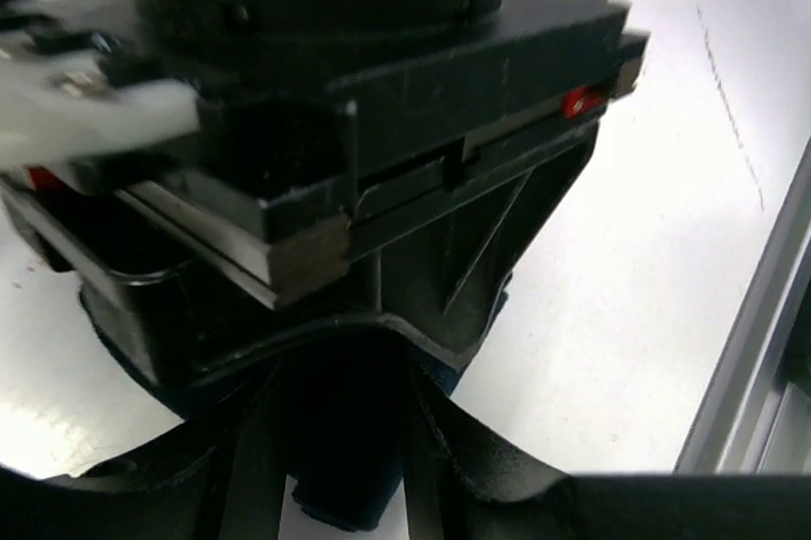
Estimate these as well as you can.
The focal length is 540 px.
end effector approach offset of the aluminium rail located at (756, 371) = 0.04 m
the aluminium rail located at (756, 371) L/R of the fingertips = right
